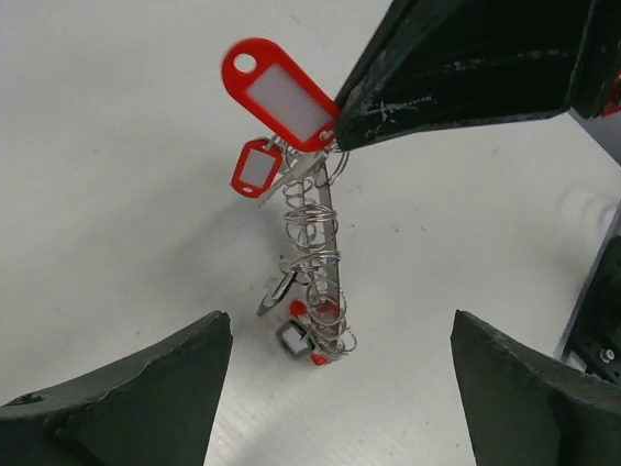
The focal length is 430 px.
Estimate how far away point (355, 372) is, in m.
0.307
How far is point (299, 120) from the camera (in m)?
0.149
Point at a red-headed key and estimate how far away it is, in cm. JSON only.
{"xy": [262, 77], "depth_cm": 13.4}
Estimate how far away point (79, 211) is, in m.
0.273
